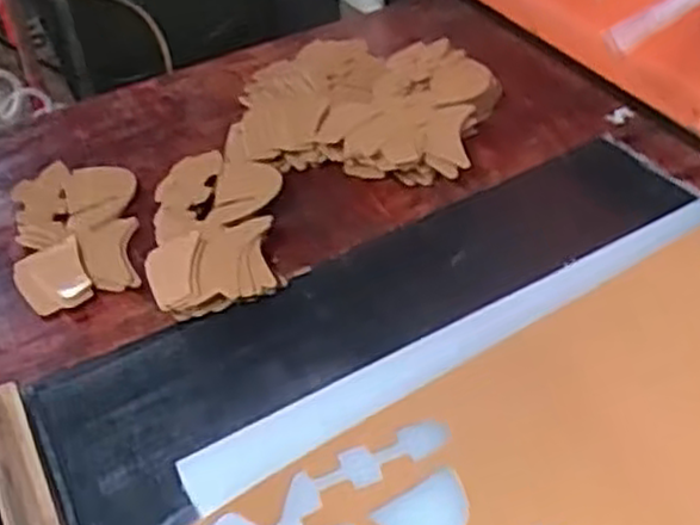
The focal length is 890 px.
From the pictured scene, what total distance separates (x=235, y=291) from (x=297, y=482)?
0.674 feet

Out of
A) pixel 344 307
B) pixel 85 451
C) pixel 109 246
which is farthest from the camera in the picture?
pixel 109 246

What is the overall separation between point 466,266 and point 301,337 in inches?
5.94

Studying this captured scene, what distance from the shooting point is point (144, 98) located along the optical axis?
1020 mm

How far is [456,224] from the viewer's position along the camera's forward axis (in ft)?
2.536

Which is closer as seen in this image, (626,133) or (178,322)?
(178,322)

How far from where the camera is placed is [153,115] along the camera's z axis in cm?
101.1

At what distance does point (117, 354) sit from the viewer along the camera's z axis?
2.350 feet

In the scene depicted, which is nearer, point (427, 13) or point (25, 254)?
point (25, 254)

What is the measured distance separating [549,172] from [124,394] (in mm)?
419

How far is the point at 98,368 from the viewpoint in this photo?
70.8 centimetres

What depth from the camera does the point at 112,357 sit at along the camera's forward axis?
716mm

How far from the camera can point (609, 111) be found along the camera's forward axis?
3.019ft

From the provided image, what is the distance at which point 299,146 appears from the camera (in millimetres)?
866

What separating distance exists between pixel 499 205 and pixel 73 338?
0.380 metres

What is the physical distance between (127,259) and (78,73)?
188.6 cm

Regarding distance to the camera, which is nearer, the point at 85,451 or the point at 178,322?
the point at 85,451

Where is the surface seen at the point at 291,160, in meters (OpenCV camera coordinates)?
(-0.058, -0.101, 0.878)

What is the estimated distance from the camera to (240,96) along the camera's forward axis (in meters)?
0.961

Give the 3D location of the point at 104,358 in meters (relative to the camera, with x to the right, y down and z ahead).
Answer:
(-0.196, 0.077, 0.714)

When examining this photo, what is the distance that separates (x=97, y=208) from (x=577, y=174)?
0.457 metres

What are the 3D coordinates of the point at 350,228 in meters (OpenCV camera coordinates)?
(0.000, -0.031, 0.802)

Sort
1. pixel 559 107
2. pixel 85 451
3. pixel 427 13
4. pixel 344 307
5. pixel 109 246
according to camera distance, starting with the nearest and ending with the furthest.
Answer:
pixel 85 451
pixel 344 307
pixel 109 246
pixel 559 107
pixel 427 13
